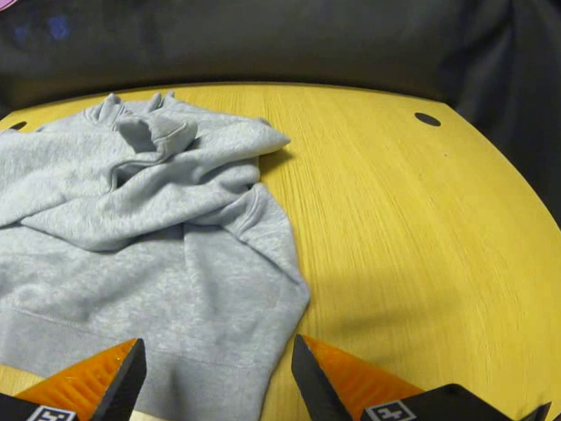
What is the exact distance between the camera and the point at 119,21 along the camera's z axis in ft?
1.322

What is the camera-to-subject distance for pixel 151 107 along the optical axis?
43.0cm

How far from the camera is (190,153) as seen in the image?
9.95 inches

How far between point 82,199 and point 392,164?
0.370 m

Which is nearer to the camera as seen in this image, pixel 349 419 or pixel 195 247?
pixel 349 419

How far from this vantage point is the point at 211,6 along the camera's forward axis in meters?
0.425

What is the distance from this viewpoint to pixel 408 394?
83 mm

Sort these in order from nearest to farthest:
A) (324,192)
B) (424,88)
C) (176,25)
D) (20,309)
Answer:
1. (20,309)
2. (324,192)
3. (176,25)
4. (424,88)

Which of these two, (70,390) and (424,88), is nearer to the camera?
(70,390)

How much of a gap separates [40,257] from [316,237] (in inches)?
10.09

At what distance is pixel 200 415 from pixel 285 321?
9.3 cm

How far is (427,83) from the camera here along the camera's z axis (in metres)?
0.584

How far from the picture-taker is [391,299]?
218 mm

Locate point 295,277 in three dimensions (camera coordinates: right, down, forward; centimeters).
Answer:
(1.3, 5.8, 21.8)

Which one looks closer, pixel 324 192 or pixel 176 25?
pixel 324 192

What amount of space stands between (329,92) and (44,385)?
644 mm

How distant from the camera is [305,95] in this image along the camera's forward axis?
0.540m

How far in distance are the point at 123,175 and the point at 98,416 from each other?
0.238 m

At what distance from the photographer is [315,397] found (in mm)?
100

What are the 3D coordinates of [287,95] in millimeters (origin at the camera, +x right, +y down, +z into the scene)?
(24, -254, 533)

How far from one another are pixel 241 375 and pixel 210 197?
0.162 m

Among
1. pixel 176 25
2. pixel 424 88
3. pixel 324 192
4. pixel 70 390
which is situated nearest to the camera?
pixel 70 390

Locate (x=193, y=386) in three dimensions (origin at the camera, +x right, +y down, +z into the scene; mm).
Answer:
(-48, 124, 144)
